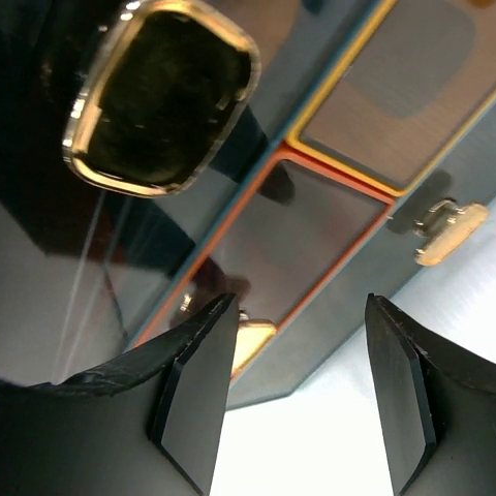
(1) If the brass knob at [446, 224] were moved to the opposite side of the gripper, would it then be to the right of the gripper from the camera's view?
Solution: No
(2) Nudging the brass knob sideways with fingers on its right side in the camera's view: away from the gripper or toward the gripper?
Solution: Toward the gripper
